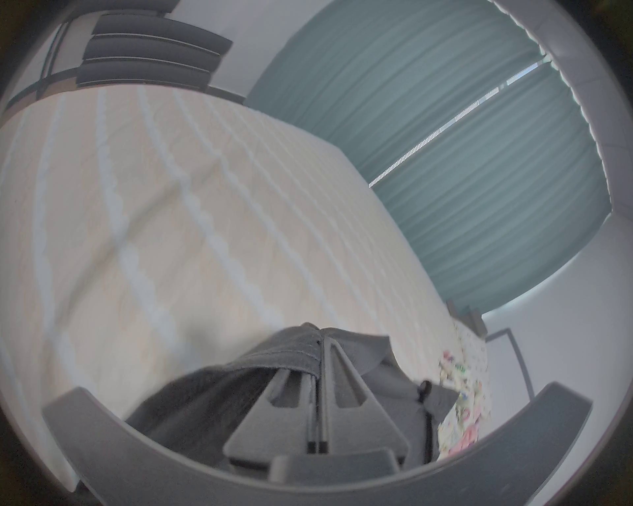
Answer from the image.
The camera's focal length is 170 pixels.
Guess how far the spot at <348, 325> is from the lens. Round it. about 23 cm
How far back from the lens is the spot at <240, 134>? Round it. about 28 cm
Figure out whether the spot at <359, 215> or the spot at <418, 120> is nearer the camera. the spot at <359, 215>
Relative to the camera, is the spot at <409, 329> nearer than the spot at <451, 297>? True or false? true
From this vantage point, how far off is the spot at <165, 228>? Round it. about 12 cm
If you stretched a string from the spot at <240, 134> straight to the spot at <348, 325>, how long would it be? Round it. about 39 cm
